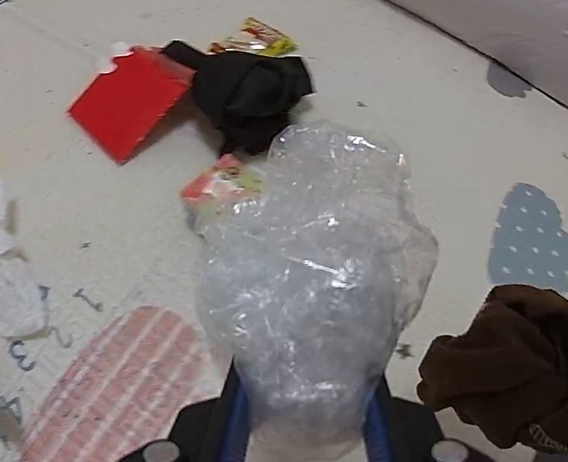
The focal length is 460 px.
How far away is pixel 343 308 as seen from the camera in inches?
4.00

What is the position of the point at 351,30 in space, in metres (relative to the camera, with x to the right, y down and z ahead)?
(0.084, -0.258, 0.539)

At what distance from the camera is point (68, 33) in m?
0.449

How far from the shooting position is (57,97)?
396 millimetres

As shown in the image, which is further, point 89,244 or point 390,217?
point 89,244

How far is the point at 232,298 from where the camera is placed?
4.29 inches

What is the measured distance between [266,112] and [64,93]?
0.214 m

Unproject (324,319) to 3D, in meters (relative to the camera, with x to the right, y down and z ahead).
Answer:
(0.009, 0.020, 0.101)

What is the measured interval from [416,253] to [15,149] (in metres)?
0.376

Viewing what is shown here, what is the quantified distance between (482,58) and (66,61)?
536 millimetres

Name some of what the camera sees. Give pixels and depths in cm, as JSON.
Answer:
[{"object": "play mat", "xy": [379, 56], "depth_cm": 51.6}]

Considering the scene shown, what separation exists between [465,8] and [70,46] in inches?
19.47

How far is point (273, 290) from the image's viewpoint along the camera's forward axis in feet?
0.343

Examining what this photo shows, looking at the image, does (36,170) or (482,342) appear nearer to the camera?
(482,342)

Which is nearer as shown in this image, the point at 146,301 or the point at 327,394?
the point at 327,394

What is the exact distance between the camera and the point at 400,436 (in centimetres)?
8.4

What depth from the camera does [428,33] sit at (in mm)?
576

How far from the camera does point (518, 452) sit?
0.285 m
